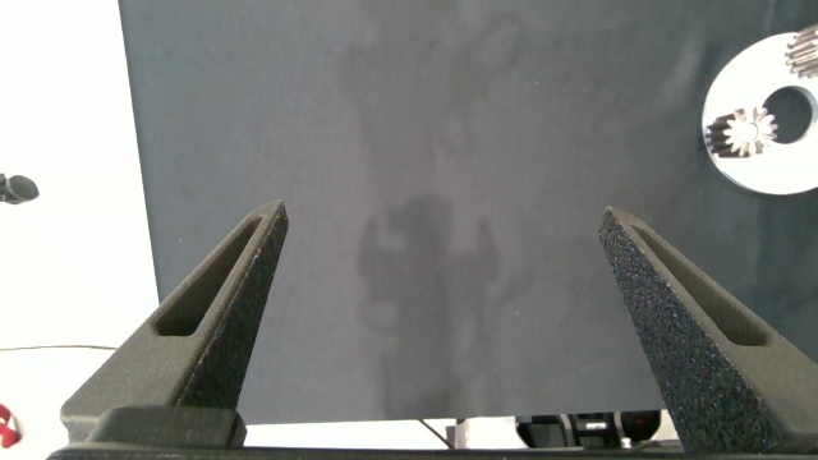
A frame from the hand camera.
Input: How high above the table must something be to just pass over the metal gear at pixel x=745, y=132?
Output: Approx. 39 millimetres
